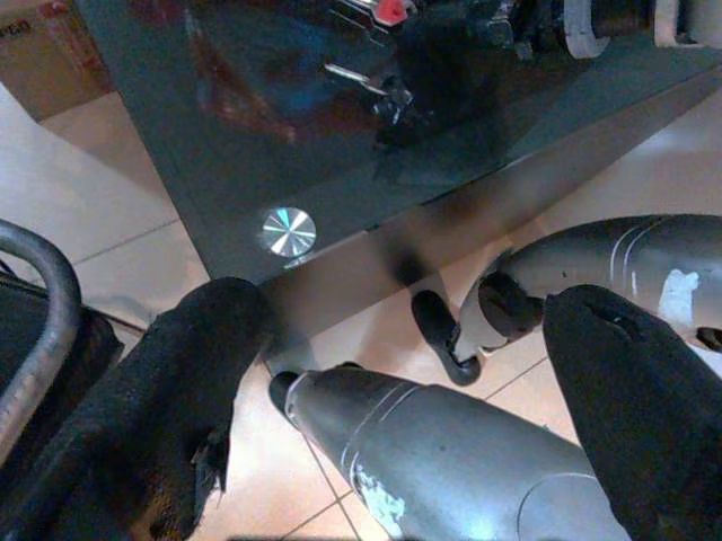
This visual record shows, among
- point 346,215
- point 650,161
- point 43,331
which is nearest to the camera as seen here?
point 346,215

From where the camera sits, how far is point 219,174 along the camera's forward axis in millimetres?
250

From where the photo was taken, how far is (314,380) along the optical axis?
39.1 centimetres

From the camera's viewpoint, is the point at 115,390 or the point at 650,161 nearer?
the point at 115,390

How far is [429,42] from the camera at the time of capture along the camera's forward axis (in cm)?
29.4

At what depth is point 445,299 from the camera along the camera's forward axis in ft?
2.735

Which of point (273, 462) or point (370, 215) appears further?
point (273, 462)

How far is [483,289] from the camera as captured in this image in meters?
0.517

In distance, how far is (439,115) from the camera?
0.932 feet

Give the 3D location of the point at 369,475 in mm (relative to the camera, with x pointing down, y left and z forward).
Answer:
(109, -4, 248)

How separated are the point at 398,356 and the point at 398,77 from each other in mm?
597

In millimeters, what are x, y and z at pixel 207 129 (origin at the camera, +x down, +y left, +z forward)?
(-82, 87, 255)

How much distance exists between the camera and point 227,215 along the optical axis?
0.245 metres

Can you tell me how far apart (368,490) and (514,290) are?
11.91 inches

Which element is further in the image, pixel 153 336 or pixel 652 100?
pixel 652 100

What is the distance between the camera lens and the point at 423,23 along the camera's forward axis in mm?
296

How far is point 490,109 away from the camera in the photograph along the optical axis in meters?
0.291

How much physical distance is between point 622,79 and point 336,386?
0.298m

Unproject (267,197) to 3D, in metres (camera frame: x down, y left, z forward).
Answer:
(-0.042, 0.052, 0.252)

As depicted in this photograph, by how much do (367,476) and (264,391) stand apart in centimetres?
52.7

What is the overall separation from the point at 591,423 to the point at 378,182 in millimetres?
204

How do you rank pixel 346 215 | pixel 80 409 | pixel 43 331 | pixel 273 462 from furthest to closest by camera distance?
pixel 273 462, pixel 43 331, pixel 346 215, pixel 80 409
